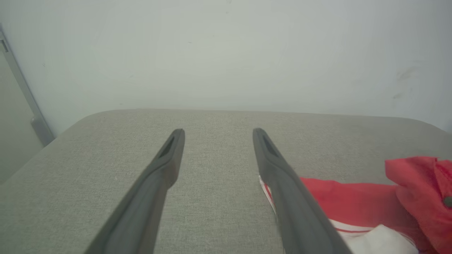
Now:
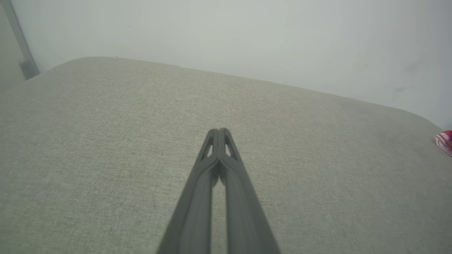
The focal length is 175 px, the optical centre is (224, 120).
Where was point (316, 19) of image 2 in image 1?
[305, 46]
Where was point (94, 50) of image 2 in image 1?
[101, 102]
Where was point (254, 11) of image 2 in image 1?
[246, 48]
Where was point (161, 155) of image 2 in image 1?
[183, 221]
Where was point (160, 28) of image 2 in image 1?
[161, 74]
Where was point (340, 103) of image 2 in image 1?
[342, 127]
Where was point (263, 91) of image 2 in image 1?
[267, 127]
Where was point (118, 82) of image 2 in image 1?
[130, 141]
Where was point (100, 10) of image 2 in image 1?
[103, 67]
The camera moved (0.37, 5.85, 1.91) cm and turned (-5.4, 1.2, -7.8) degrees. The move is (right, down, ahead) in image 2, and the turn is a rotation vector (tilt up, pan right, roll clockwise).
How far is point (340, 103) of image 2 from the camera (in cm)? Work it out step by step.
In image 1: (342, 127)
Lens distortion: small
With the camera's turn undone = (342, 127) rotated by (5.4, -1.2, 7.8) degrees = (335, 126)
Disparity in y = 126 − 103 = 23 px
Pixels from centre = 126 − 120 = 6 px
Depth = (focal length × move down − pixels from centre × move ahead) ÷ disparity = (175 × 5.85 − 6 × 1.91) ÷ 23 = (1023.75 − 11.46) ÷ 23 = 1012.29 ÷ 23 = 44.0 cm
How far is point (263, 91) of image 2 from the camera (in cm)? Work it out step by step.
In image 1: (267, 127)
Lens distortion: small
With the camera's turn undone = (267, 127) rotated by (5.4, -1.2, 7.8) degrees = (263, 116)
Disparity in y = 116 − 91 = 25 px
Pixels from centre = 116 − 120 = -4 px
Depth = (focal length × move down − pixels from centre × move ahead) ÷ disparity = (175 × 5.85 − (-4) × 1.91) ÷ 25 = (1023.75 − (-7.64)) ÷ 25 = 1031.39 ÷ 25 = 41.3 cm
